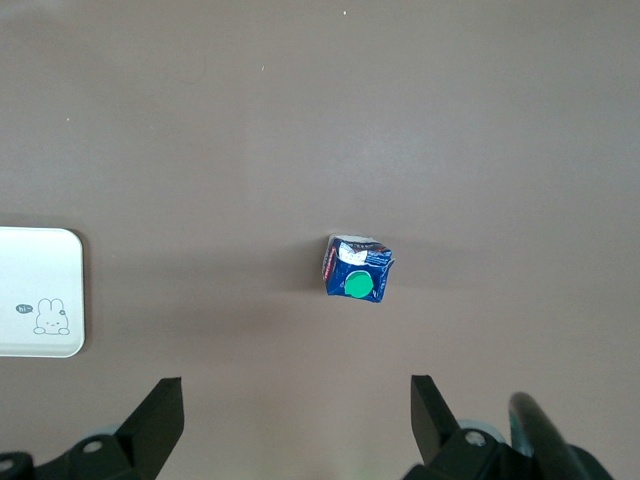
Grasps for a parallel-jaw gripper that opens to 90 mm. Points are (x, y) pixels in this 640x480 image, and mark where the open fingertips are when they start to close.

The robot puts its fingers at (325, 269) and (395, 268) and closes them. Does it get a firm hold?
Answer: Yes

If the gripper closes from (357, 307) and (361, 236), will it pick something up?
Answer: Yes

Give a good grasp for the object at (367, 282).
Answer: [[325, 264], [393, 276]]

